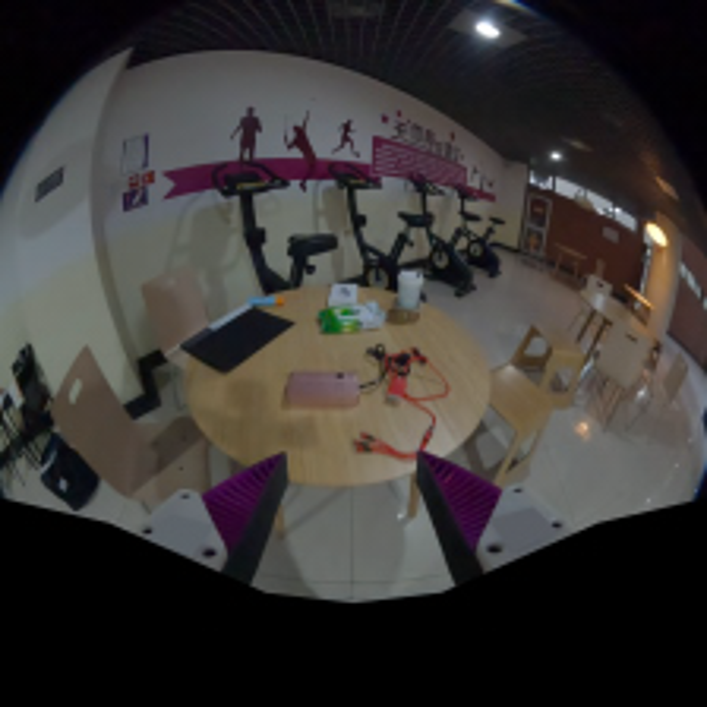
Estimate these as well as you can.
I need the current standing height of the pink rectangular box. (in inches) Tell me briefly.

Its top is 1.4 inches up.

